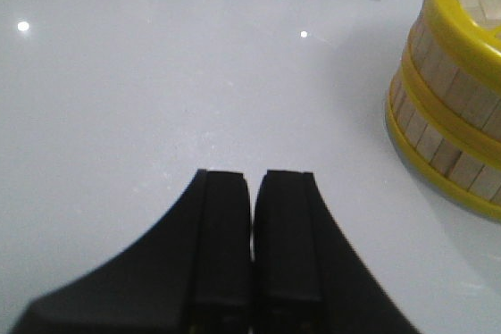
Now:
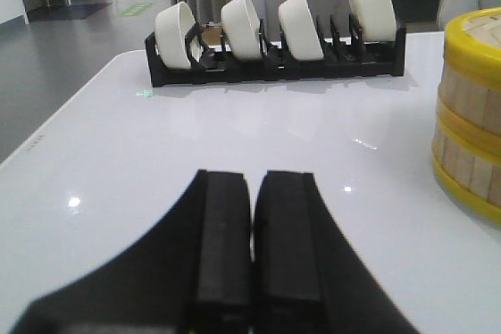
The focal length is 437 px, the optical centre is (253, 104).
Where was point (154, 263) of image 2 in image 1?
on the gripper
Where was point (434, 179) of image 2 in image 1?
[384, 124]
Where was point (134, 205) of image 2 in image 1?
[78, 132]
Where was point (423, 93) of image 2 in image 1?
[395, 6]
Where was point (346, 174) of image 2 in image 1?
[301, 110]
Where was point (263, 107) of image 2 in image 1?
[223, 8]
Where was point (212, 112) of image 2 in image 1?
[167, 8]
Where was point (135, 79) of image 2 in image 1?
out of view
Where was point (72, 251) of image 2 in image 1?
[14, 185]
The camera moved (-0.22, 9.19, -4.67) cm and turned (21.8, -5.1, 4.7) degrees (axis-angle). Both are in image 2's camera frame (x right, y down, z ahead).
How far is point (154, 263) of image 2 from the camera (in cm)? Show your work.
Match in image 1: it moves with the camera, so can't triangulate
Depth ≈ 7.6 cm
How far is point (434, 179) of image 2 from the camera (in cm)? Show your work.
Match in image 1: (384, 124)
Lens distortion: small
Without the rotation = (384, 124) rotated by (-21.8, 5.1, -4.7) degrees = (452, 292)
Shift in y = 292 − 179 = 113 px
Pixels from centre = 292 − 104 = 188 px
Depth = (focal length × move down − pixels from centre × move ahead) / shift = (437 × 9.19 − 188 × (-4.67)) / 113 = (4016.03 − (-877.96)) / 113 = 4893.99 / 113 = 43.3 cm
